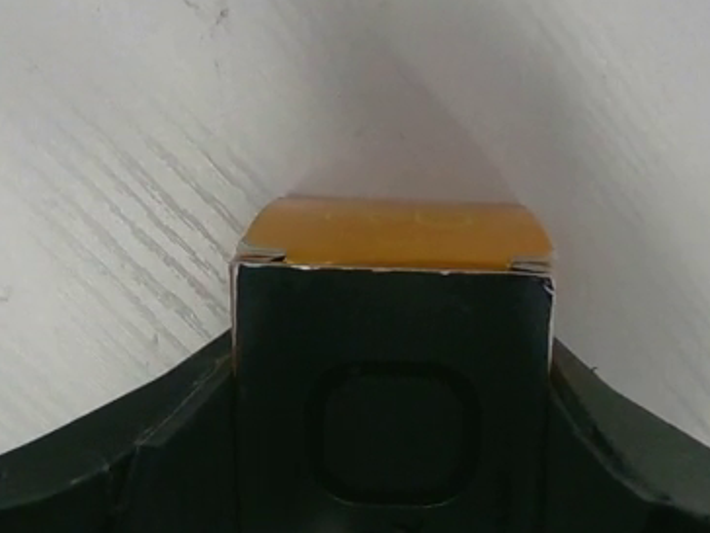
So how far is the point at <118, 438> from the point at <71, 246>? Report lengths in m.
Roughly 0.072m
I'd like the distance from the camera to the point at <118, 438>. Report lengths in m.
Roughly 0.090m
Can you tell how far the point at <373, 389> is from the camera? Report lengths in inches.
Roughly 4.4in
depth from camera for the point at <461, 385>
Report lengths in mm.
Roughly 112mm
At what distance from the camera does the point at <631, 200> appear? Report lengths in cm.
Roughly 14.1cm
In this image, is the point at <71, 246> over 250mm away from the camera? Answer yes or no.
No
